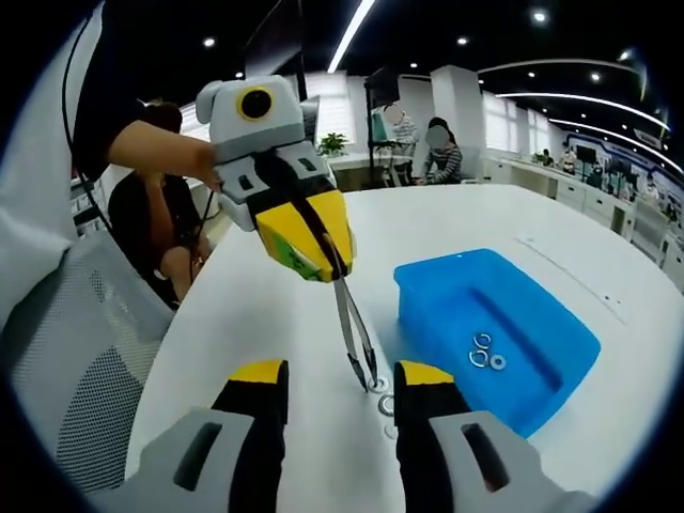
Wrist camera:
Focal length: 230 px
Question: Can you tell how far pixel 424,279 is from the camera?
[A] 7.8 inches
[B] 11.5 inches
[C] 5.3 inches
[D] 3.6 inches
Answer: A

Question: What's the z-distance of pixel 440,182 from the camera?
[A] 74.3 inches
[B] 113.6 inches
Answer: A

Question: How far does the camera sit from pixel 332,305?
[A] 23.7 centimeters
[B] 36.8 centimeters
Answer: A

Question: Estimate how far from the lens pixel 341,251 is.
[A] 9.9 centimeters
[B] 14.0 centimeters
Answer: A

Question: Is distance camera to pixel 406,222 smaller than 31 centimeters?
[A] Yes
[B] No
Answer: B

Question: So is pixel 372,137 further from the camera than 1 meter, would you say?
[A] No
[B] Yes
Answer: B

